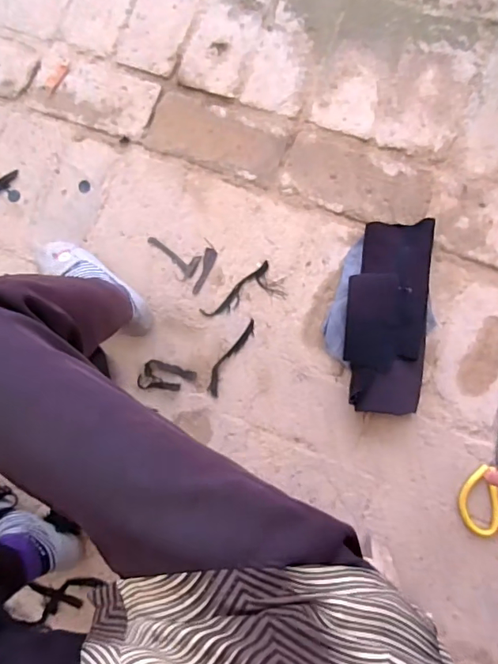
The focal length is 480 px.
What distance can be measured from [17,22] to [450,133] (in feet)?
2.58

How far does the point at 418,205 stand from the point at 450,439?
0.37 meters

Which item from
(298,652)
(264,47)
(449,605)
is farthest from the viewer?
(264,47)

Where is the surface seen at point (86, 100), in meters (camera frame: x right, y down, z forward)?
(-0.283, -0.403, 0.842)

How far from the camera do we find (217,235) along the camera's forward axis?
800 mm

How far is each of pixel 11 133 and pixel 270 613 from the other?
0.88m

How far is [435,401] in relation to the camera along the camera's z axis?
743mm

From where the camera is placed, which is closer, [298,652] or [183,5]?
[298,652]

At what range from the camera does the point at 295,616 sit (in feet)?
1.03

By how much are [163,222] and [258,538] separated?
59.5 centimetres

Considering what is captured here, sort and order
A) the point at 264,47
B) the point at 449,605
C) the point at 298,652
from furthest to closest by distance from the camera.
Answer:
the point at 264,47 → the point at 449,605 → the point at 298,652

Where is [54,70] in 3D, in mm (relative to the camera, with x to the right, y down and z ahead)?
(-345, -465, 858)

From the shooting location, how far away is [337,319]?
75.3cm

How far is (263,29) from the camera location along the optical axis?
809mm

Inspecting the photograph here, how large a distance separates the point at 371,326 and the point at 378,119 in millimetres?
337

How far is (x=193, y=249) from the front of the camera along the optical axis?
80.4 cm

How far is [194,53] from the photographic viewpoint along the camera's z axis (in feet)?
2.69

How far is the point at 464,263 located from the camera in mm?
751

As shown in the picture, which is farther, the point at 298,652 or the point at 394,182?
the point at 394,182

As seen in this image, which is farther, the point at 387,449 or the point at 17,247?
the point at 17,247

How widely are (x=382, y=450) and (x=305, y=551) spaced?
42.2 cm

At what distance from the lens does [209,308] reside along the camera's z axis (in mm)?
791

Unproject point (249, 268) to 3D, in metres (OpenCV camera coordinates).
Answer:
(0.001, -0.105, 0.792)
